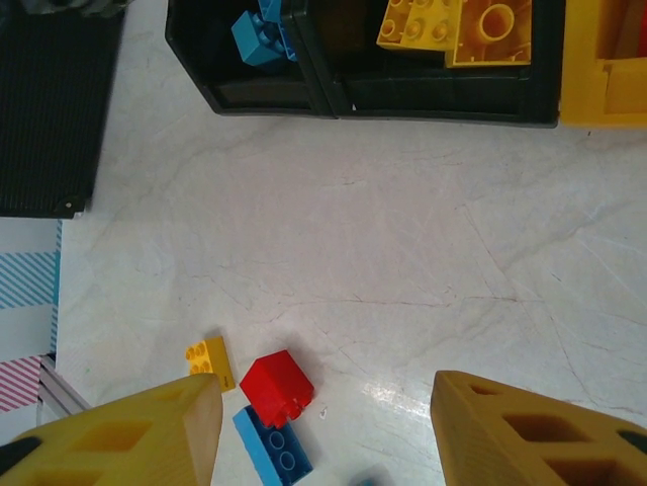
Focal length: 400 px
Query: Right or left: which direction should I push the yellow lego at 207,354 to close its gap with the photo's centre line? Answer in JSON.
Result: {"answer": "right"}
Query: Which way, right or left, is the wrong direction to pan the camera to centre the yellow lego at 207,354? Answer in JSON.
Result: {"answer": "right"}
